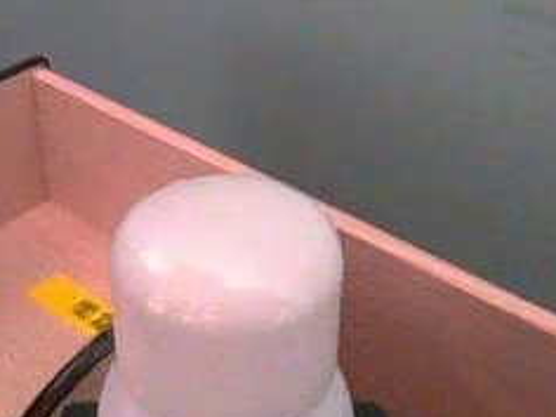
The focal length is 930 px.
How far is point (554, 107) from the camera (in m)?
0.291
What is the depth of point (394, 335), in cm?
24.3
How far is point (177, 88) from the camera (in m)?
0.415
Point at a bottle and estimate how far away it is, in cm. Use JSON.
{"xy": [224, 411], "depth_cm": 12.6}
